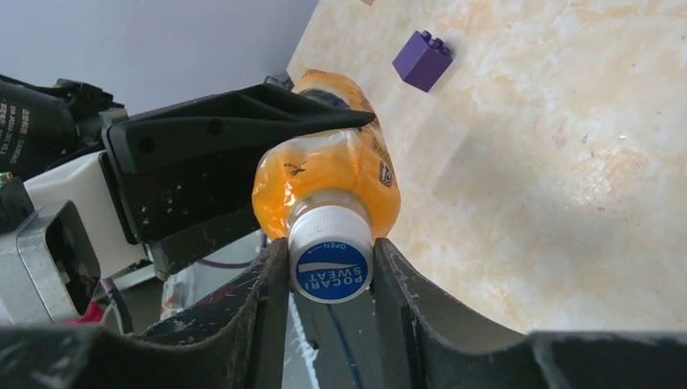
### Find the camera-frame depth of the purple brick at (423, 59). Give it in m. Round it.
0.37 metres

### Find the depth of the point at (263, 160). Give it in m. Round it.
0.18 metres

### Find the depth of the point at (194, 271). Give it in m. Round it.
0.86 metres

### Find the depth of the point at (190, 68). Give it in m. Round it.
0.71 metres

